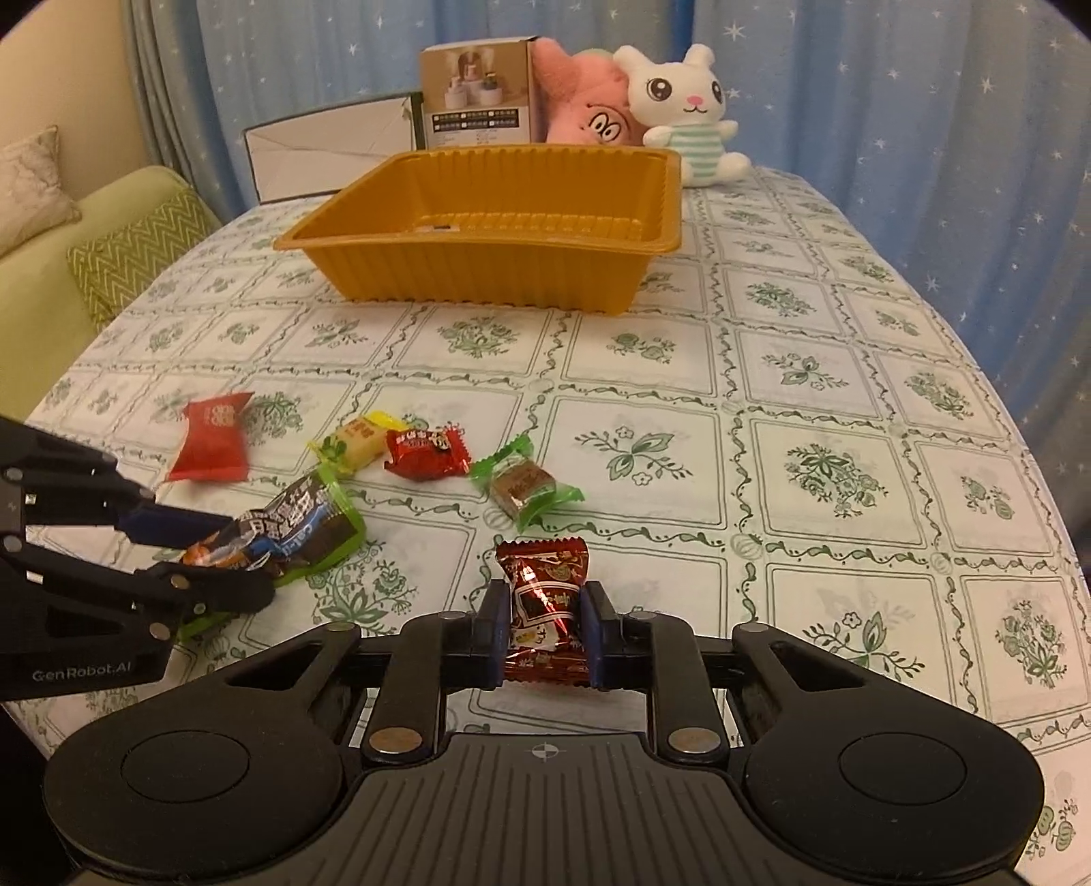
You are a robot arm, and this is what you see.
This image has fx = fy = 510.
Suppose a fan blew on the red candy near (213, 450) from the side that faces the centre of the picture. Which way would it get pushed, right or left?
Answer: left
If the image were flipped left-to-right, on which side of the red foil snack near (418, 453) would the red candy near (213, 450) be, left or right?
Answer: right
